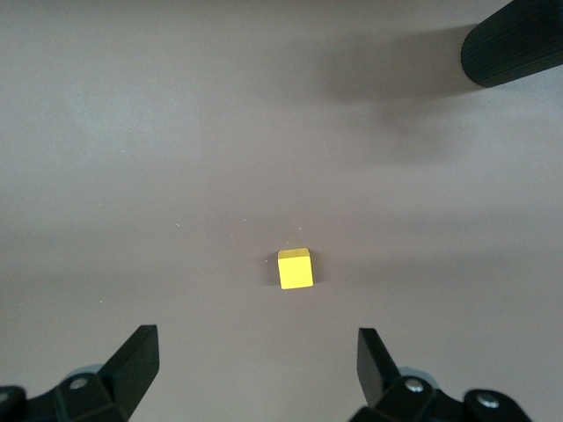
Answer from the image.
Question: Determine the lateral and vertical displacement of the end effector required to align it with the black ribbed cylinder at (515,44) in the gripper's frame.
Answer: Right: 28.1 centimeters, up: 22.6 centimeters.

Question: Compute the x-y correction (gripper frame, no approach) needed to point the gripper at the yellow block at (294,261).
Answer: Right: 3.0 centimeters, down: 5.5 centimeters.

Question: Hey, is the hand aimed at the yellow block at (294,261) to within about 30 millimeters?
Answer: No.

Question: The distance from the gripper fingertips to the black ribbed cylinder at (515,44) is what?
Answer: Around 44.0 centimeters.

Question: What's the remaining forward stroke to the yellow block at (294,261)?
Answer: Around 34.8 centimeters.

